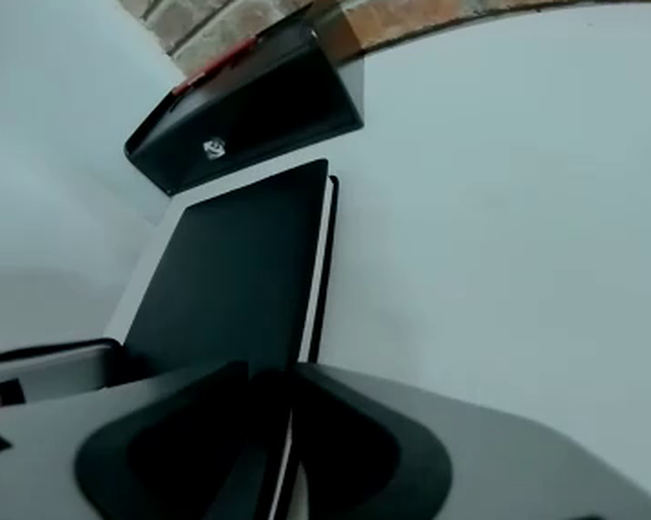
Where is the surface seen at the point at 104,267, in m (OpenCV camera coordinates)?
(-0.269, 0.015, 0.272)

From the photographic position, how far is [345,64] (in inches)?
6.85

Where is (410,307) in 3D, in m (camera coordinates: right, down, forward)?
(0.037, 0.021, 0.119)

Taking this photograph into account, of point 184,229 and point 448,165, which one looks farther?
point 184,229

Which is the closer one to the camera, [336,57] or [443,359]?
[443,359]

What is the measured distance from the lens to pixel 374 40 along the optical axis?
23.4 centimetres

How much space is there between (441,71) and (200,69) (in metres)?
0.27

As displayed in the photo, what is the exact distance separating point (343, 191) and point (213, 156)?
125mm

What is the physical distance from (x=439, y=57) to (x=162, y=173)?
0.29m

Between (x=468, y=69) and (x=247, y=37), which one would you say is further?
(x=247, y=37)

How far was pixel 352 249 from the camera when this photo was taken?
0.478 feet

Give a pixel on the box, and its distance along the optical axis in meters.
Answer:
(243,124), 0.189 meters

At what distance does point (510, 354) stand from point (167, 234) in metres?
0.28

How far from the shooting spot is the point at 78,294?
255 millimetres

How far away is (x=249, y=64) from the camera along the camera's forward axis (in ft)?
0.60

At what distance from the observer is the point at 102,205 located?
0.24 metres

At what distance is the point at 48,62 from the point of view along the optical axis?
5.92 inches

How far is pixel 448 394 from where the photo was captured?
98 millimetres
